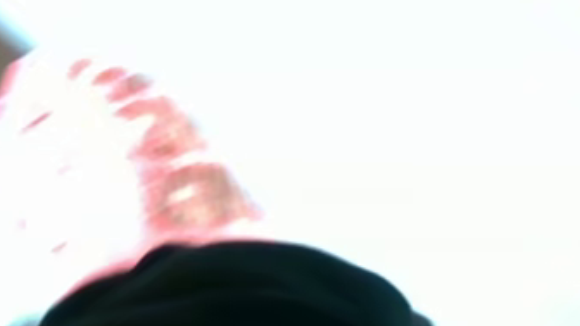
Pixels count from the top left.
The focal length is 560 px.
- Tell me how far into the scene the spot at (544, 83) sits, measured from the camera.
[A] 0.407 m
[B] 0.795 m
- [A]
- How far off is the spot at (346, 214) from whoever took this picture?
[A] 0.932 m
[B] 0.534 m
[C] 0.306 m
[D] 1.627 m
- [B]
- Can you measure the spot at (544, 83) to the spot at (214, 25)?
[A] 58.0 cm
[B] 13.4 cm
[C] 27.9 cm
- [C]
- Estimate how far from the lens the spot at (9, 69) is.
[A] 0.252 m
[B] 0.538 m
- [B]
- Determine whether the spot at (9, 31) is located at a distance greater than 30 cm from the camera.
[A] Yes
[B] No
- [A]
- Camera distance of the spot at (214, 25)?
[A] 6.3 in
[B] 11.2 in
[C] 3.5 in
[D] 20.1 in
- [D]
